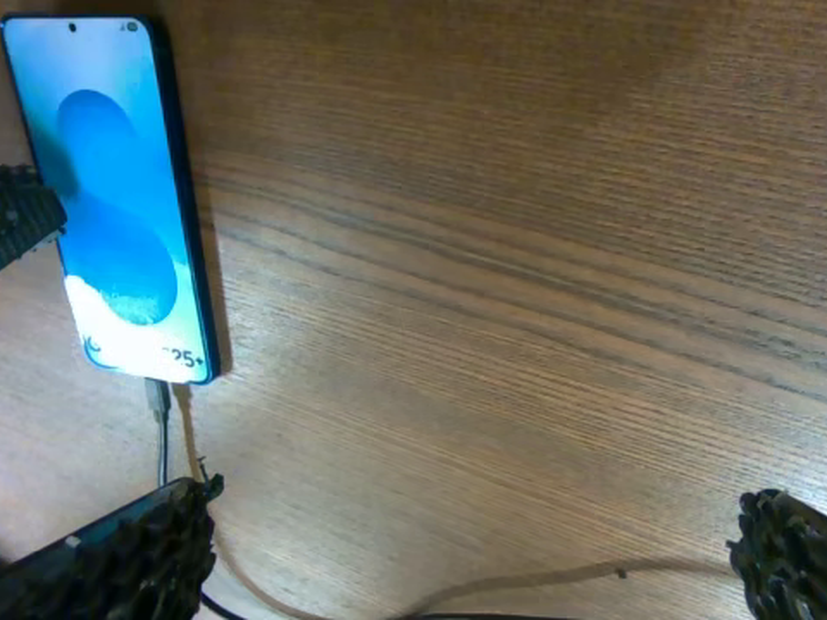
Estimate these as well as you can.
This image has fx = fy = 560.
**Question:** If the gripper were to line up with the phone, would it shift left or right?
**Answer:** left

**Question:** How far to go forward till I'm level with the phone? A rough figure will do.
**Answer:** 17 centimetres

